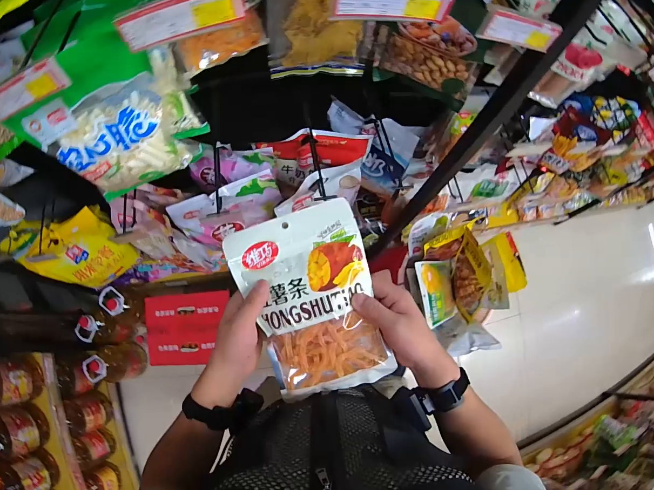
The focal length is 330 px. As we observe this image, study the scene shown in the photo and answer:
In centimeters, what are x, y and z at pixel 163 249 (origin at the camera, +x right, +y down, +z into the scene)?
(-41.6, 0.8, 77.7)

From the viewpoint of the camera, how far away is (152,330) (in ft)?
3.601

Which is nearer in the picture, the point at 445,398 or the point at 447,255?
the point at 445,398

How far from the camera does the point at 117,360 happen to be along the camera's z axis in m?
1.073

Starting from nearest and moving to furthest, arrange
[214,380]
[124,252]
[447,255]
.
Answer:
[214,380]
[124,252]
[447,255]

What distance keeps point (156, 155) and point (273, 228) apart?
0.197m

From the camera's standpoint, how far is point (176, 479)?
0.973ft

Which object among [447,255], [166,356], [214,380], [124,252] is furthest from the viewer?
[166,356]

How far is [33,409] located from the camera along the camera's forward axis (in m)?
0.634

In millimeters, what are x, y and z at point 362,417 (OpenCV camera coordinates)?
(44, 198, 347)

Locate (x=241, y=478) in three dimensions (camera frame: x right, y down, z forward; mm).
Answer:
(-71, 203, 230)

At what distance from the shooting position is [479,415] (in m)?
0.350

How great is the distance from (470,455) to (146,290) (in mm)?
1230

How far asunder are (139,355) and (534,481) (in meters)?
1.411

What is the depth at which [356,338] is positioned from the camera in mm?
399

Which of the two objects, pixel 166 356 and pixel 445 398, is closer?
pixel 445 398

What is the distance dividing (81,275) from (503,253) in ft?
3.855

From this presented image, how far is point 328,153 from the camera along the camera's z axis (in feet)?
2.532

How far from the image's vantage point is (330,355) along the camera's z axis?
381 millimetres

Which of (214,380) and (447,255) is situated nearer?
(214,380)

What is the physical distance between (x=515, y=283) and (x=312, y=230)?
0.710 m

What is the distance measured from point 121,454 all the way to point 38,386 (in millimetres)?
533

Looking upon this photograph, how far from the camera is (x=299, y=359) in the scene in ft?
1.255
